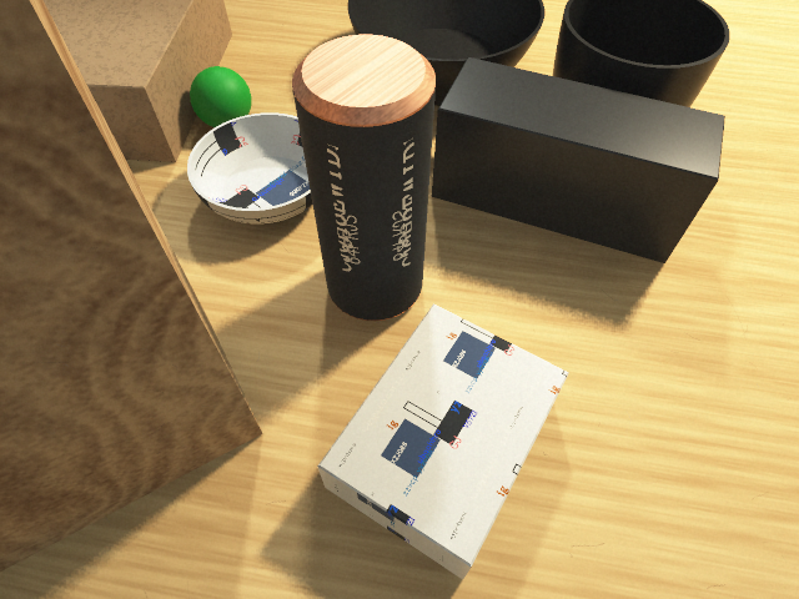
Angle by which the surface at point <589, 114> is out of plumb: 90°
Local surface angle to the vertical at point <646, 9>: 3°
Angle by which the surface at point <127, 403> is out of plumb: 0°
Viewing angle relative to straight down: 35°
